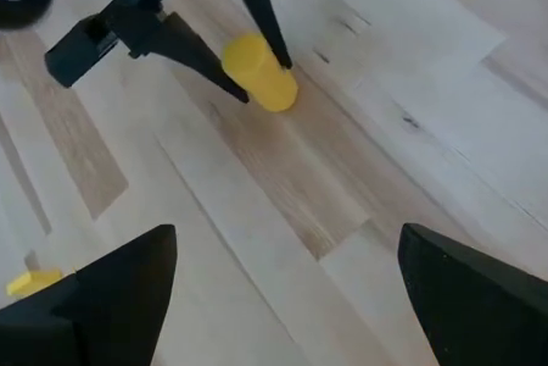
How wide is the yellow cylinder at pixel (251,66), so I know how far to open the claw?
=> 2.6 centimeters
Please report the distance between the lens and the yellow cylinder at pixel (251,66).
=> 23.3 centimeters
